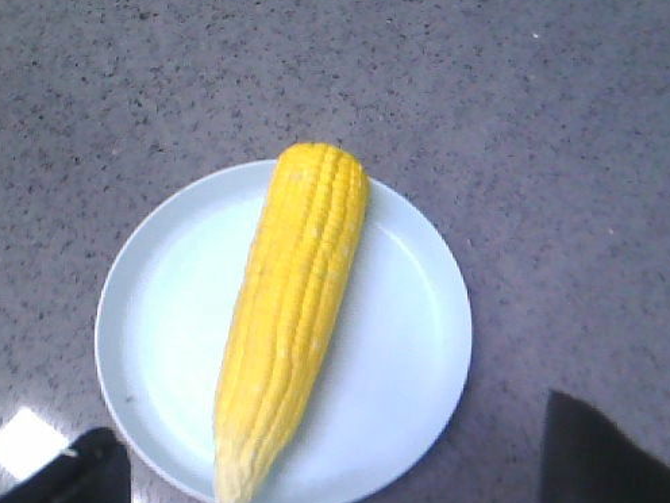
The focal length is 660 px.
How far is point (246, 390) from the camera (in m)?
0.29
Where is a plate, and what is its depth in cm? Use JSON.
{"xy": [391, 381], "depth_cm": 33.4}
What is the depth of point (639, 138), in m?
0.39
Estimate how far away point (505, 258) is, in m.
0.36
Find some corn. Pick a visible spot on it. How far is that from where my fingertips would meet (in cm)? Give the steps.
Where the fingertips would meet: at (345, 471), depth ≈ 11.7 cm
Corn: at (307, 237), depth ≈ 30.8 cm
Ahead = object depth - fingertip depth = 30.8 - 11.7 = 19.1 cm
Right of the fingertips ≈ -1.3 cm
Down from the fingertips ≈ -5.6 cm
Total distance = √(ahead² + right² + down²) = √(19.1² + (-1.3)² + (-5.6)²) = 19.9 cm
